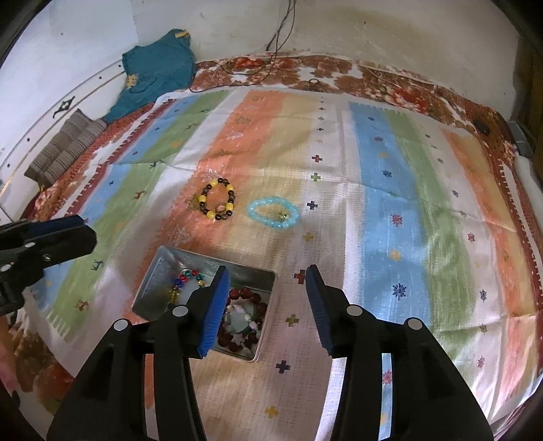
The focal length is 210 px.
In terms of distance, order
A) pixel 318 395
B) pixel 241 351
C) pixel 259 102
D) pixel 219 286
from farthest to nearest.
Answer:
pixel 259 102
pixel 241 351
pixel 318 395
pixel 219 286

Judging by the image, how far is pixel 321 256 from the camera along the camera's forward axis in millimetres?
268

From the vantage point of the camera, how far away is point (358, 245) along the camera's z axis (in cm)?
27.6

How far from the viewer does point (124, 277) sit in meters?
0.25

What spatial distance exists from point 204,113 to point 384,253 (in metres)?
0.56

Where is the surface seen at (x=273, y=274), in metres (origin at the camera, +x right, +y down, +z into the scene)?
(0.002, 0.050, 0.195)

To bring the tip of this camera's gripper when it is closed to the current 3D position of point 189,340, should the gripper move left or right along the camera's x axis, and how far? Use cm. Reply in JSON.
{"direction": "left", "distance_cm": 3.1}

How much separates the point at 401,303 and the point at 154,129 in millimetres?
718

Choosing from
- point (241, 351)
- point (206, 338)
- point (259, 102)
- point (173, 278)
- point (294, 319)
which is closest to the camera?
point (206, 338)

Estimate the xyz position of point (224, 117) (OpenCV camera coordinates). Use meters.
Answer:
(-0.122, -0.277, 0.495)

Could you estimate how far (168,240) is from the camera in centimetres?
29.3

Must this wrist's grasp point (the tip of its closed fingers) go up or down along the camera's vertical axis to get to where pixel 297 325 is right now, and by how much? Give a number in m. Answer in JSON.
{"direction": "down", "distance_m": 0.082}

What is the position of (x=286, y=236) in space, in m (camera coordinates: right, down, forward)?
(0.022, 0.020, 0.294)

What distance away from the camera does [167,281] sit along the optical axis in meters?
0.23

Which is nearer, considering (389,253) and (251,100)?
(389,253)

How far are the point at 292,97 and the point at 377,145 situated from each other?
0.30 metres

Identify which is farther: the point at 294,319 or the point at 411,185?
the point at 411,185

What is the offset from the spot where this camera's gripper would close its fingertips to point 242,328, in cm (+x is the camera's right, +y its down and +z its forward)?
(-3.4, 8.5, 8.6)

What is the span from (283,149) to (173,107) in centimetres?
49.6

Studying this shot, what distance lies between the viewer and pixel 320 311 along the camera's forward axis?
85mm

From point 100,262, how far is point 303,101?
25.04 inches

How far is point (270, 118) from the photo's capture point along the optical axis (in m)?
0.48

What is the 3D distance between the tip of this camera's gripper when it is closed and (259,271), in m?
0.07

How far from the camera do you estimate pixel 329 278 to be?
0.812 ft

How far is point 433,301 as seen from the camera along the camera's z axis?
214mm

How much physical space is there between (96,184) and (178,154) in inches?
10.27

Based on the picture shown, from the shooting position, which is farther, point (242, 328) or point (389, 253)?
point (389, 253)
